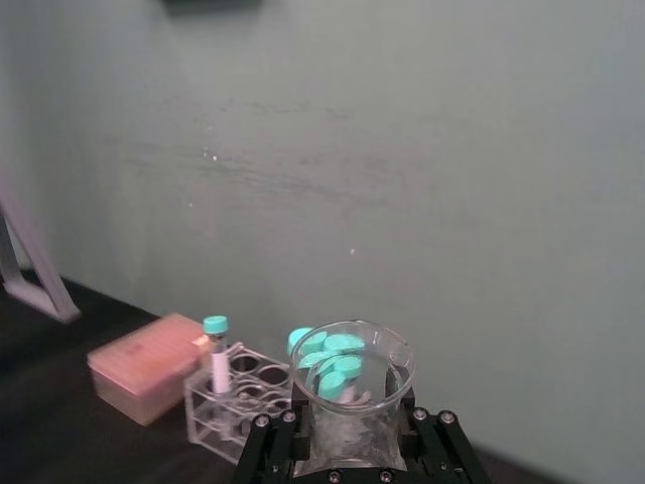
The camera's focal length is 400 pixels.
**Question:** Would the point at (450, 445) be farther from the viewpoint than the point at (394, 288)? True or false?
**Answer:** false

**Question:** At what distance from the camera does the point at (521, 132) appear?
**Answer:** around 540 millimeters

**Question:** At what distance from the camera does the point at (16, 406) appear?
**Answer:** around 426 millimeters

**Question:** Is the point at (294, 187) nearer the camera than the point at (378, 45) is? True or false?
**Answer:** false

**Question:** What's the camera's distance to the point at (34, 155)?
**Answer:** around 1168 millimeters

